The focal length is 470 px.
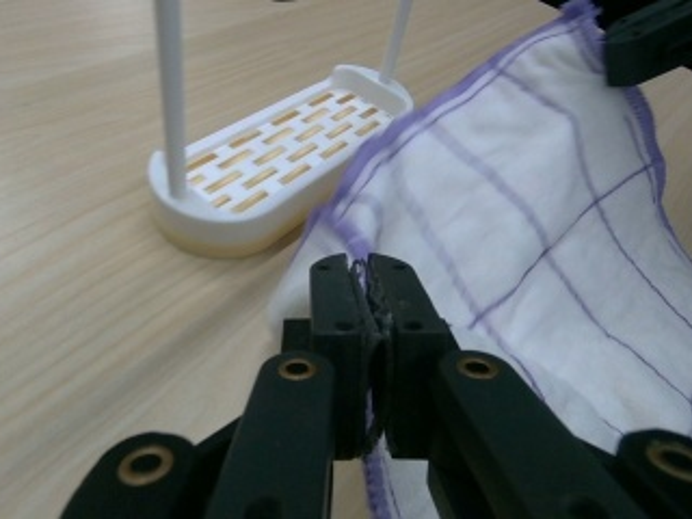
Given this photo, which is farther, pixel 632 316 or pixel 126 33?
pixel 126 33

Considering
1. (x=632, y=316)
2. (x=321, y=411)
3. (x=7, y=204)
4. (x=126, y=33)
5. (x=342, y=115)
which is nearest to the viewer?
(x=321, y=411)

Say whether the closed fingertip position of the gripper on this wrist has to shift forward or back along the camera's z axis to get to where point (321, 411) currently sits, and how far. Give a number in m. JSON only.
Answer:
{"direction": "back", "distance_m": 0.052}

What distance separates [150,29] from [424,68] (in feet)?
0.665

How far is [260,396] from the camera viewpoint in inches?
2.53

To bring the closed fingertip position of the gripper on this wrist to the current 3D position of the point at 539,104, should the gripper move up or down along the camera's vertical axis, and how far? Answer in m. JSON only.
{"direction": "up", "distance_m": 0.078}

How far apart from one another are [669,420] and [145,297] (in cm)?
21.9

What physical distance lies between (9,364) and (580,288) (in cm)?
24.1

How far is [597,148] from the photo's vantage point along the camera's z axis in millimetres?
227

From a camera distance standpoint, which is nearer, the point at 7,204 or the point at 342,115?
the point at 7,204

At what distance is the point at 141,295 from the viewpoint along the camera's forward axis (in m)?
0.188

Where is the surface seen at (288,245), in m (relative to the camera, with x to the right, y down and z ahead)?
(-0.027, -0.007, 0.221)

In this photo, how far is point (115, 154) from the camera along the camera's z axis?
0.237 m

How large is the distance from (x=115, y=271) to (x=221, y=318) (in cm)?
5.0

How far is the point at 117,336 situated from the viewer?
0.572 feet

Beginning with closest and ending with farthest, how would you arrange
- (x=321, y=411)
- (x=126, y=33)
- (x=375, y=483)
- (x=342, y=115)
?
(x=321, y=411)
(x=375, y=483)
(x=342, y=115)
(x=126, y=33)

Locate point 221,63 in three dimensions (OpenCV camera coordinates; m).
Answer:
(-0.084, -0.132, 0.311)

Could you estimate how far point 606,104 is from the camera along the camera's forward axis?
0.727 feet

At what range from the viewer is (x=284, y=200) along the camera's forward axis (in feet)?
0.674

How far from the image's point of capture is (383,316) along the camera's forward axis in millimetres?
88

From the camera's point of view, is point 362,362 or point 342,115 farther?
point 342,115

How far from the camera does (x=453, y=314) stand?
20.1cm

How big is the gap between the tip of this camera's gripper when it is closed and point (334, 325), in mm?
34

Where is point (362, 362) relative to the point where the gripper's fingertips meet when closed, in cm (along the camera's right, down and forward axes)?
(-0.1, 1.0, -3.4)

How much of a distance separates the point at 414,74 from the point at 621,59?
6.69 inches

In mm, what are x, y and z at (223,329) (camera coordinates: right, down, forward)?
(-49, 28, 186)

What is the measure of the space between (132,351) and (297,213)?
93 mm
